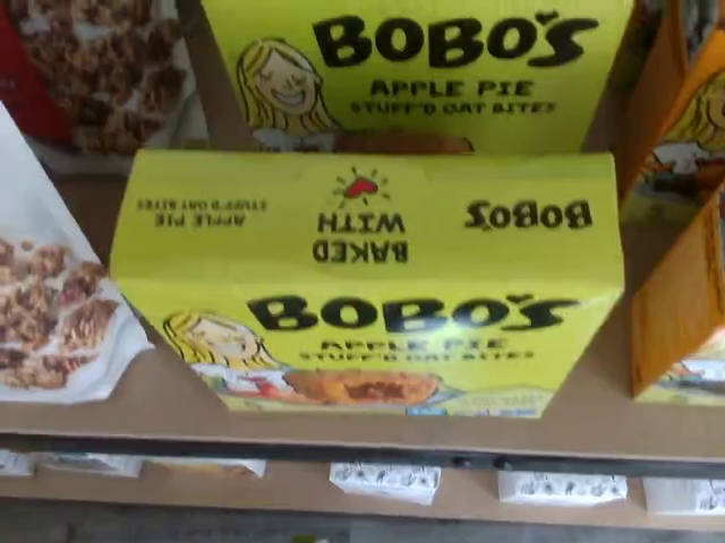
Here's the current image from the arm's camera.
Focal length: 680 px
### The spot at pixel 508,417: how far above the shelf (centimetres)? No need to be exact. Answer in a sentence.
Measured up from the shelf, the spot at pixel 508,417 is at 0 cm.

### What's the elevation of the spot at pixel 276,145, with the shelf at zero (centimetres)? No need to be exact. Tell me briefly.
The spot at pixel 276,145 is 6 cm above the shelf.

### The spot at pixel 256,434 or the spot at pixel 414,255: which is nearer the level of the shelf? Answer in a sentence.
Of the spot at pixel 256,434 and the spot at pixel 414,255, the spot at pixel 256,434 is lower.

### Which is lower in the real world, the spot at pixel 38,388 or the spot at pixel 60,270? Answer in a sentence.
Of the spot at pixel 38,388 and the spot at pixel 60,270, the spot at pixel 38,388 is lower.

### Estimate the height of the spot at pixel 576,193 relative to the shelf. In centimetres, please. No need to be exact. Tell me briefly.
The spot at pixel 576,193 is 15 cm above the shelf.

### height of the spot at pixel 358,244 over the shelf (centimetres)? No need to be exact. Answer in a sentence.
Measured up from the shelf, the spot at pixel 358,244 is at 15 cm.

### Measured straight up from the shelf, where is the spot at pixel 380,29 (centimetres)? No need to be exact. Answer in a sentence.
Measured up from the shelf, the spot at pixel 380,29 is at 14 cm.

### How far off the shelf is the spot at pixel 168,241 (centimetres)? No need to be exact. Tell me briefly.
The spot at pixel 168,241 is 15 cm above the shelf.

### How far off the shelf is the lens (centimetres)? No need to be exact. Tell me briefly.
The camera is 34 cm above the shelf.

